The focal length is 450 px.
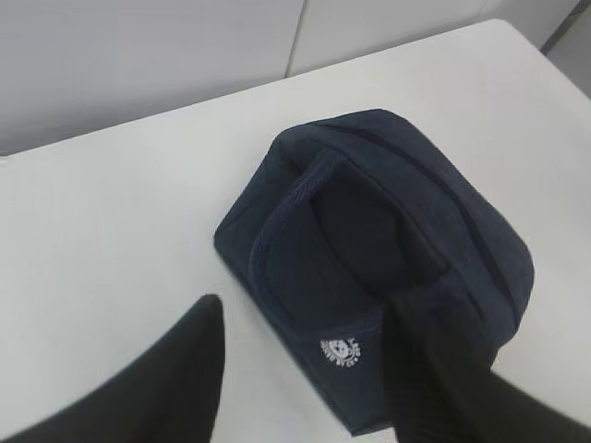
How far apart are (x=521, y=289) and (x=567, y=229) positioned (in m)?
0.335

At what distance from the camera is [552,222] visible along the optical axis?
0.593 metres

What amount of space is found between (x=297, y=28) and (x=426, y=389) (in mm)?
542

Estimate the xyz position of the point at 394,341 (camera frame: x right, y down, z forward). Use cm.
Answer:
(2.3, 3.2, 10.6)

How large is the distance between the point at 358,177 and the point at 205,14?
0.276m

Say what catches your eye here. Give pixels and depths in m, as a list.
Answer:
- bag (379, 268): 0.307 m

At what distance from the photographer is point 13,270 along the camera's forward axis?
405mm

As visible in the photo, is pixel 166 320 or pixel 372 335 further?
pixel 166 320

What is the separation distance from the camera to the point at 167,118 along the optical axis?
1.738ft

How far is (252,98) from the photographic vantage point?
0.578m

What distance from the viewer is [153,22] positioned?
1.454 feet

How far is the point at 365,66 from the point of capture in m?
0.659

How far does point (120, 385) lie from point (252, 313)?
1.211 ft

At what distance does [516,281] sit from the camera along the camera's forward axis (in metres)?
0.318

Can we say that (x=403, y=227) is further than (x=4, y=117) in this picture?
No

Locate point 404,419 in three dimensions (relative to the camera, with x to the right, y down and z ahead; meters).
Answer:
(0.024, 0.047, 0.101)

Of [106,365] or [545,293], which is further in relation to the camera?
[545,293]

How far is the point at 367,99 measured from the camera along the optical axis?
2.054ft
